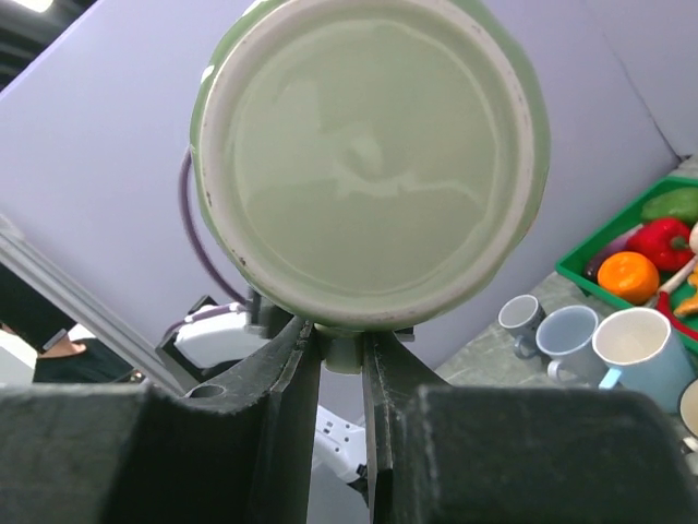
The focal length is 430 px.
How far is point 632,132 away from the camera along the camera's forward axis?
2.728 ft

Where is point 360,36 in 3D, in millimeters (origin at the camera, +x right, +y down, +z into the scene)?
(1, -45, 86)

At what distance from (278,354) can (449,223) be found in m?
0.048

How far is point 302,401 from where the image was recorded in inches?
3.55

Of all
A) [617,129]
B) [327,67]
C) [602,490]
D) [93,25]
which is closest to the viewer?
[602,490]

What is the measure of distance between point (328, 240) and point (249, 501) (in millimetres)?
54

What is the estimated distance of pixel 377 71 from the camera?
88 mm

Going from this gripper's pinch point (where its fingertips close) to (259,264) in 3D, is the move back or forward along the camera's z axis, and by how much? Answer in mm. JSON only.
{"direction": "back", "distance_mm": 52}

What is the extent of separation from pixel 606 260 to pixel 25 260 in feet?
3.168

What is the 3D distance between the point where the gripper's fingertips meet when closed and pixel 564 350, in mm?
537

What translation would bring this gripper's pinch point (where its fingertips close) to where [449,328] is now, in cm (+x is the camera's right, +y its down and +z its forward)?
(19.6, 12.2, 73.3)

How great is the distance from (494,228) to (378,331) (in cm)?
3.7

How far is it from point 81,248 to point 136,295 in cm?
12.4

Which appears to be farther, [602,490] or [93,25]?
[93,25]

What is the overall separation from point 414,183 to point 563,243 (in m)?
0.878

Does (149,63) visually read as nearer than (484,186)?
No

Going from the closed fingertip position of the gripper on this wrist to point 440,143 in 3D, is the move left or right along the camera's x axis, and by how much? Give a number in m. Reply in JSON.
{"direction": "right", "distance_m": 0.023}

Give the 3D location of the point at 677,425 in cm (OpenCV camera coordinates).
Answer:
(36.4, 18.8, 48.1)

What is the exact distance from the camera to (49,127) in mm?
704

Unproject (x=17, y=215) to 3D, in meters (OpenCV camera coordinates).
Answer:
(-0.585, -0.076, 0.731)

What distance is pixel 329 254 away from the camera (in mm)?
98

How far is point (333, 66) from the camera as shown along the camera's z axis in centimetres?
8.8

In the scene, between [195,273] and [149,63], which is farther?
[195,273]

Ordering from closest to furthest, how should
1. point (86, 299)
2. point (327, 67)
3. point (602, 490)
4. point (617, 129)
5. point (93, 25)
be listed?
point (602, 490), point (327, 67), point (93, 25), point (86, 299), point (617, 129)

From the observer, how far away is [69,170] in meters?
0.723

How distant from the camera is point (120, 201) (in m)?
0.746

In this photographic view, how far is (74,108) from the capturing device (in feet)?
2.300
